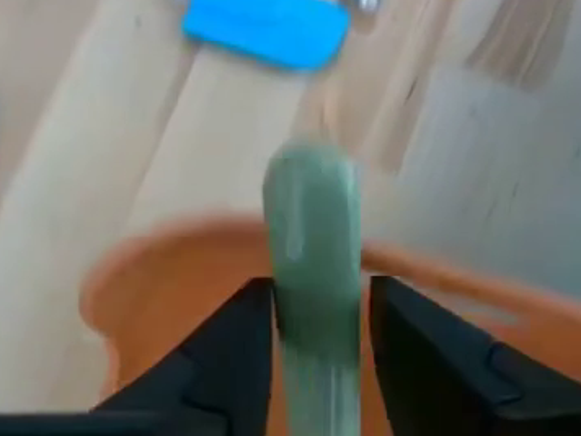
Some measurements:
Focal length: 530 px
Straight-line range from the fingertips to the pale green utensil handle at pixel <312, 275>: 0.6 inches.
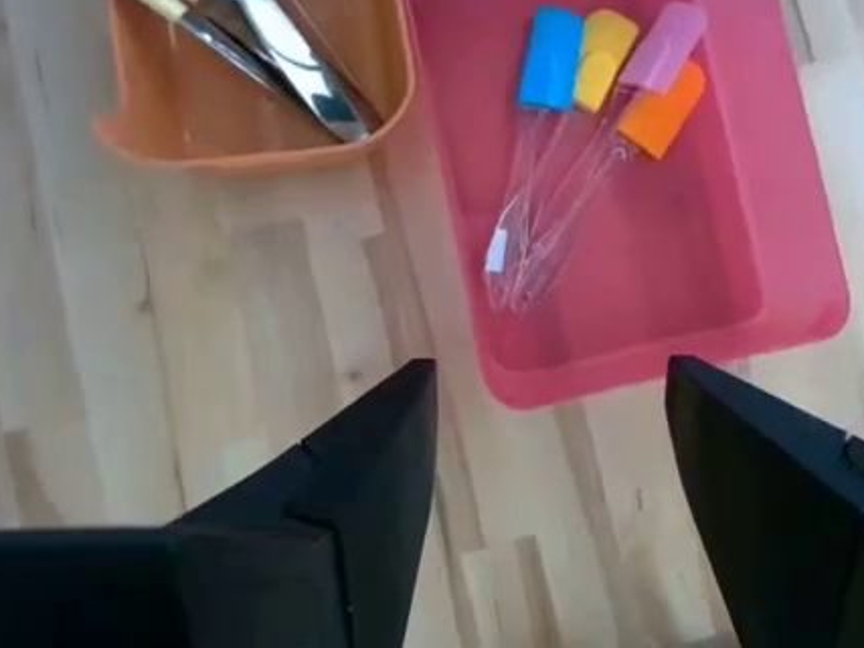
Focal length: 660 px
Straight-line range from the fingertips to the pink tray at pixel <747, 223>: 12.4 inches.
